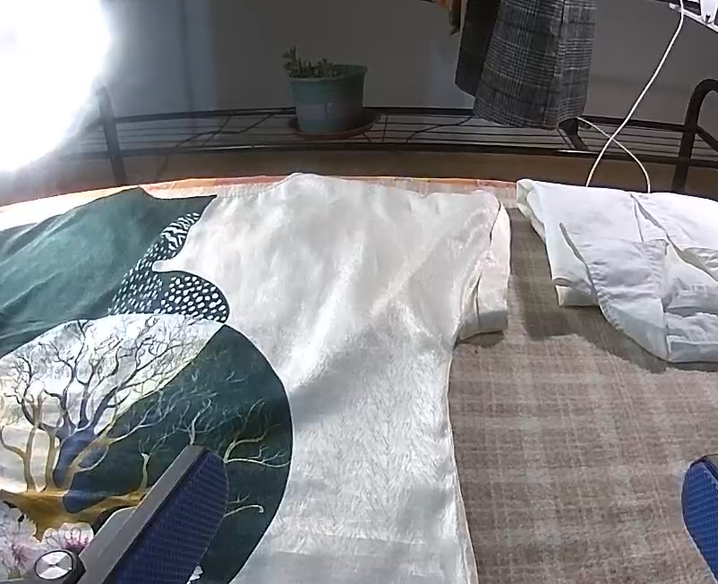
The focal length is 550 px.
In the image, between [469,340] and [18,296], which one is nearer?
[469,340]

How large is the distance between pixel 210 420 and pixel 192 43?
1407mm

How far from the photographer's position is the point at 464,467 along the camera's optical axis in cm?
28.4

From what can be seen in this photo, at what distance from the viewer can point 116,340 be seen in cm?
37.1

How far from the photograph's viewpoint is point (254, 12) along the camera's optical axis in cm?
136.0

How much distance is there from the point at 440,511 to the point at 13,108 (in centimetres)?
68.2

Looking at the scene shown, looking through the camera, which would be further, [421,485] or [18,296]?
[18,296]

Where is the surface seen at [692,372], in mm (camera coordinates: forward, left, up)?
(328, -227, -56)

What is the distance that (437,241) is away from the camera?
0.469 metres

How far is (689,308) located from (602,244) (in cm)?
8.6

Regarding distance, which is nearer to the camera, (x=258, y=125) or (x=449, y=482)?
(x=449, y=482)

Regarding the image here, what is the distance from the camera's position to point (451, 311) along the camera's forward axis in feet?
1.276

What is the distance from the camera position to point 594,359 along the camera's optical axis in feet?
1.132

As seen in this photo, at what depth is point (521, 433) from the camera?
0.300 m

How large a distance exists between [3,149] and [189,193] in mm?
291

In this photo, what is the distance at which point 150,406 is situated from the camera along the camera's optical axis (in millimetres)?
318

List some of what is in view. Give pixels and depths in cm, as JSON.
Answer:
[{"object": "crumpled white garment", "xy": [677, 279], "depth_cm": 35.8}, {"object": "cream sleeve", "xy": [489, 270], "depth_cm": 42.7}]

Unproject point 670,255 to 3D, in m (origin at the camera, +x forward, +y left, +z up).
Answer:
(0.382, -0.241, 0.029)
